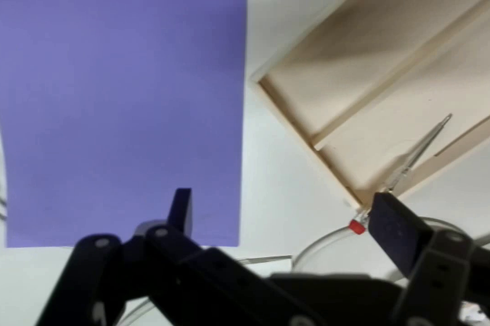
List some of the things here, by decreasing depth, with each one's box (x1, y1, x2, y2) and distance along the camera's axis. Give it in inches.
- white cable: [292, 217, 466, 271], 14.6 in
- clear screwdriver: [350, 114, 452, 234], 12.3 in

